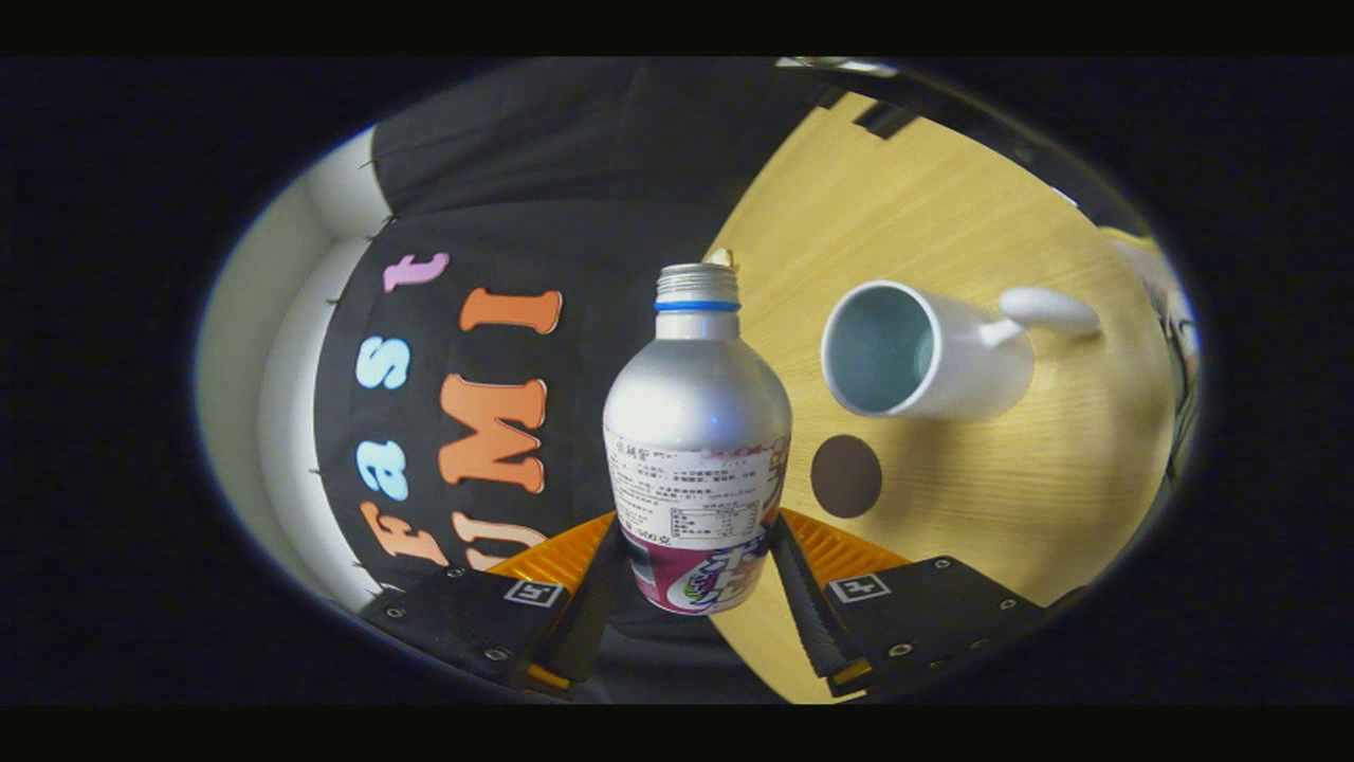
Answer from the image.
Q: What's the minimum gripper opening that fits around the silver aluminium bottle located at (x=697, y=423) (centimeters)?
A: about 5.9 cm
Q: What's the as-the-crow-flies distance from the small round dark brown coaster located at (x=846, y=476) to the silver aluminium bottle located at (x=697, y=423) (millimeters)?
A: about 174 mm
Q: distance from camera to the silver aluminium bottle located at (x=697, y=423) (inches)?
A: about 3.6 in
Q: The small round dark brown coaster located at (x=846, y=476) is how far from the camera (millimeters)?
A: about 215 mm
